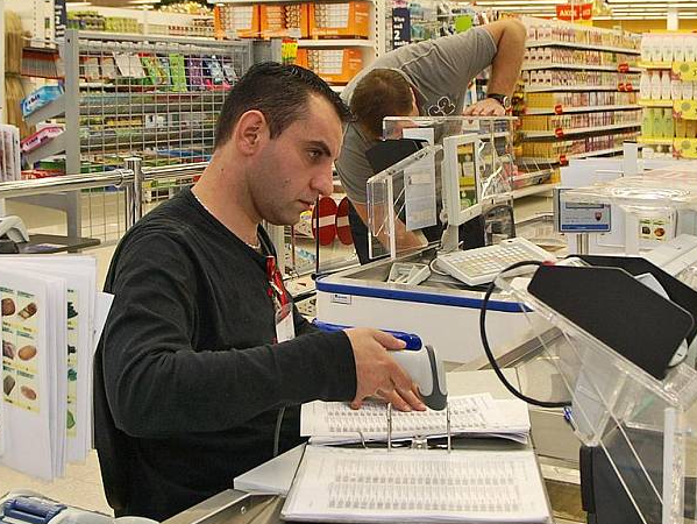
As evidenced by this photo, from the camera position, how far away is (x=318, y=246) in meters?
4.45

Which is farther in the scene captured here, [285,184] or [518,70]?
[518,70]

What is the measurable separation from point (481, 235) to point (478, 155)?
1.12 ft

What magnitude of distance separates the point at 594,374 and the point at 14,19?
6513 millimetres

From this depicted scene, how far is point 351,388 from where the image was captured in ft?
5.66

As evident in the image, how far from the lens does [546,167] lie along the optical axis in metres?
13.1

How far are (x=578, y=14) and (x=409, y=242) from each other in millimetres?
14262

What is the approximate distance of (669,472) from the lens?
1171mm

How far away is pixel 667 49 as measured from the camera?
8.52 m

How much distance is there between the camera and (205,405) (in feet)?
5.45

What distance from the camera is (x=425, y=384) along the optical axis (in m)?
1.84

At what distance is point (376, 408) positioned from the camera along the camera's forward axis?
77.0 inches

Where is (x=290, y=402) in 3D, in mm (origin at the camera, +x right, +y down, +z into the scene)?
(-95, 230, 1718)

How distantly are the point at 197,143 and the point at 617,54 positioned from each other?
10834mm

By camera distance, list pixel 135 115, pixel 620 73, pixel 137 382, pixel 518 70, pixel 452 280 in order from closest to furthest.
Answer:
pixel 137 382, pixel 452 280, pixel 518 70, pixel 135 115, pixel 620 73

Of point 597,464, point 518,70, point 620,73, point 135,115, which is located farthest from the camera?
point 620,73

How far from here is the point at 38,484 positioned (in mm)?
3957

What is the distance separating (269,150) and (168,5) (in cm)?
2076

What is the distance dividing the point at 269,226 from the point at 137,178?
1.03 metres

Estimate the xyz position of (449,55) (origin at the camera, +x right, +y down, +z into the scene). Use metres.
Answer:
(0.47, -0.96, 4.84)

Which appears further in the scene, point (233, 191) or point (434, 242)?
point (434, 242)

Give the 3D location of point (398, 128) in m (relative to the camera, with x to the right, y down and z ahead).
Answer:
(0.18, -0.48, 3.77)

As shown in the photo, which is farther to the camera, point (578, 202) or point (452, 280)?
point (452, 280)
